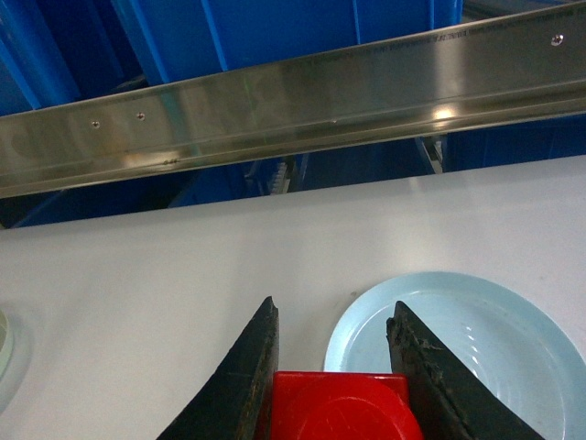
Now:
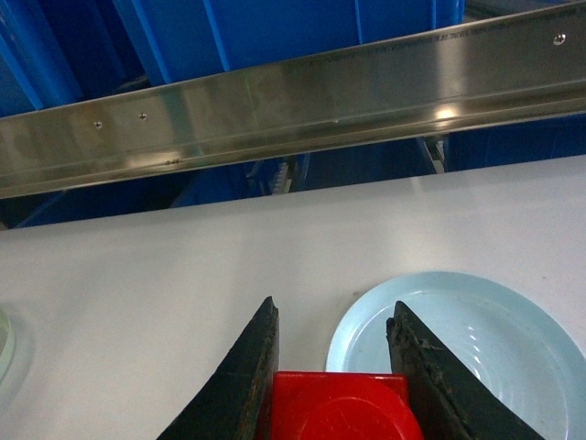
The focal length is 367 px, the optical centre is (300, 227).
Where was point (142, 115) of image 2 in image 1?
[140, 115]
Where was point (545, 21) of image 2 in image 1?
[543, 22]
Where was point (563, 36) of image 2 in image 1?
[561, 36]
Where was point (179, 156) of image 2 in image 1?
[176, 156]
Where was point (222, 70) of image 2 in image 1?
[221, 70]
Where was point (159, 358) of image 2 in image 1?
[158, 359]
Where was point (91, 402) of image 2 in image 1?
[89, 403]
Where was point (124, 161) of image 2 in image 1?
[121, 161]
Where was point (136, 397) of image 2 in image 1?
[135, 397]
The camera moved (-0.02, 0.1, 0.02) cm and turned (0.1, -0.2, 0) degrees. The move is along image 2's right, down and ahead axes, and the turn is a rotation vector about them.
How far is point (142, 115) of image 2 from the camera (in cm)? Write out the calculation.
Match in image 1: (140, 115)
Lens distortion: small
Without the rotation = (140, 115) rotated by (-0.1, 0.2, 0) degrees = (142, 116)
Shift in y = 116 - 115 = 1 px, too small to triangulate
Estimated depth ≈ 39.5 cm
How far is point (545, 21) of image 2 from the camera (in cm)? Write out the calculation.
Match in image 1: (543, 22)
Lens distortion: small
Without the rotation = (543, 22) rotated by (-0.1, 0.2, 0) degrees = (545, 22)
Shift in y = 22 - 21 = 1 px, too small to triangulate
Estimated depth ≈ 30.8 cm
